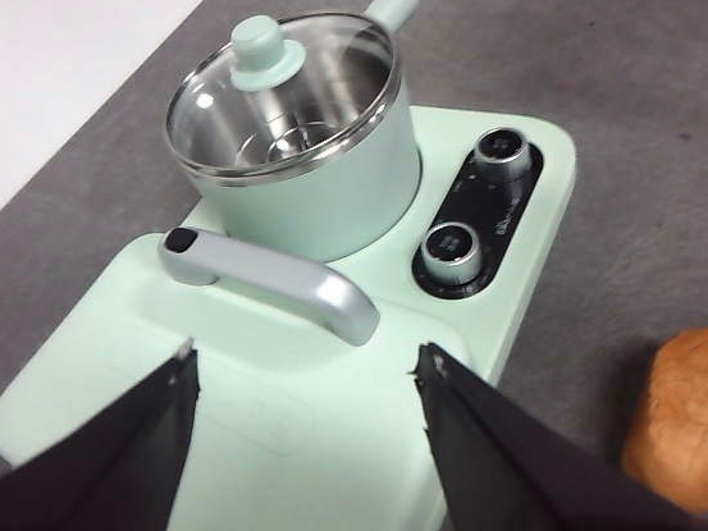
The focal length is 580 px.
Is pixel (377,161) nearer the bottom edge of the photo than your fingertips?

no

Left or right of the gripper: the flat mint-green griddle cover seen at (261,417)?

left

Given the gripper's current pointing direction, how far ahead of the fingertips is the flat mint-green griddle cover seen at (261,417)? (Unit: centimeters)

13.4 cm

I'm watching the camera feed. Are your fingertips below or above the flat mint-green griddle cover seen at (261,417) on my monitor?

above

